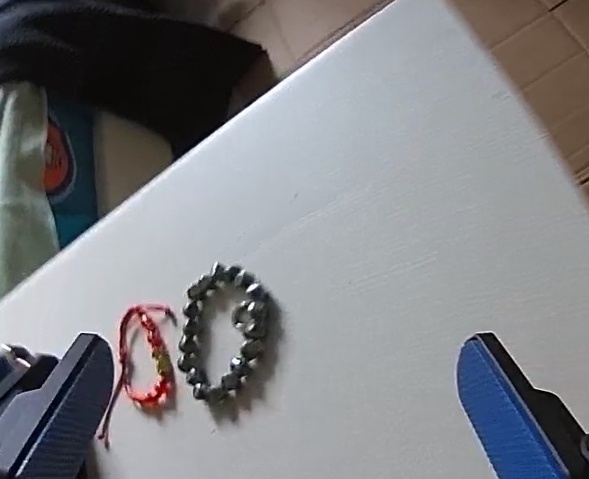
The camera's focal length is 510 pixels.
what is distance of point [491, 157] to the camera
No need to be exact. 20 cm
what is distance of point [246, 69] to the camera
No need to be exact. 97 cm
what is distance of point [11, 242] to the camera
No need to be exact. 48 cm
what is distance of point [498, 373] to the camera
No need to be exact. 10 cm
